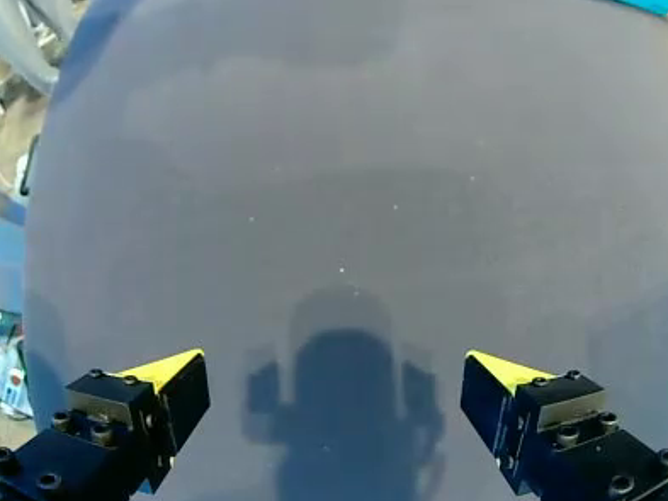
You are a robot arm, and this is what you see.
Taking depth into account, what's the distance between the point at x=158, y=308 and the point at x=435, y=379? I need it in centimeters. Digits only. 20.8
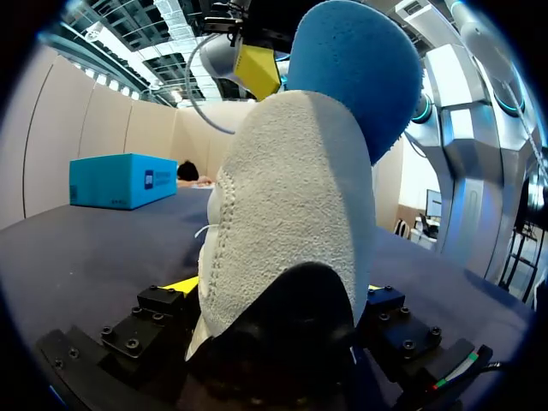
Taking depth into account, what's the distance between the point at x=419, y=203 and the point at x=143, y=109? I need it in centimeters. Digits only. 428.3
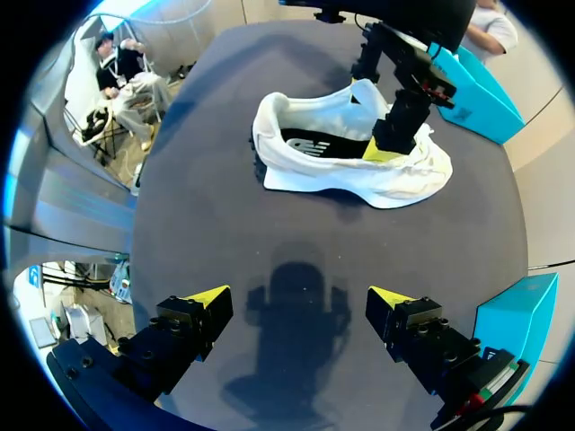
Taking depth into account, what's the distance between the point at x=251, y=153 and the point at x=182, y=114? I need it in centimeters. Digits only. 21.6
